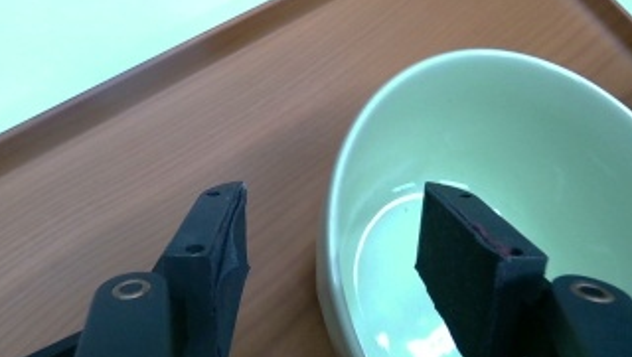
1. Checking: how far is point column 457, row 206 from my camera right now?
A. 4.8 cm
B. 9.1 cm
B.
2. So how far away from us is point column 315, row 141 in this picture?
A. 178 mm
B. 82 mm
A.
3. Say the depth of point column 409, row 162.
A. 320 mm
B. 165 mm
B.
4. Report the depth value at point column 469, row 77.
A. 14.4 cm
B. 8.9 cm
A.
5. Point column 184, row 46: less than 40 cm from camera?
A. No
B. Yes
B.
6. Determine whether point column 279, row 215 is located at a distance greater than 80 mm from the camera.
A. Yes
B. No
A.
